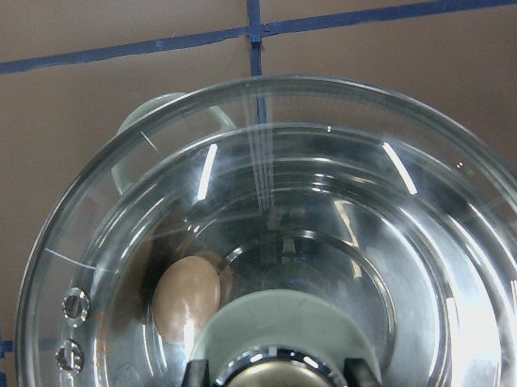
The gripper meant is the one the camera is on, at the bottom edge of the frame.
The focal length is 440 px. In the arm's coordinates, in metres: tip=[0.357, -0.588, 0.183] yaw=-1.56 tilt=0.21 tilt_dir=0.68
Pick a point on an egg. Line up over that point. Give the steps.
Egg: at (187, 291)
Where the gripper would land: (275, 383)
Offset right in the image ≈ -0.062 m
Offset up in the image ≈ 0.024 m
Image right, in the arm's axes = (cos(yaw), sin(yaw)) = (cos(-1.56), sin(-1.56)) = (0.011, -1.000)
Image up, in the arm's axes = (-sin(yaw), cos(yaw)) = (1.000, 0.011)
Move = offset right * image right + offset up * image up = -0.062 * (0.011, -1.000) + 0.024 * (1.000, 0.011) = (0.023, 0.062) m
New position = tip + move = (0.357, -0.588) + (0.023, 0.062) = (0.380, -0.526) m
Distance to move = sqrt(0.023^2 + 0.062^2) = 0.066 m
Lined up already (within 0.02 m)? 0.066 >= 0.02, so no
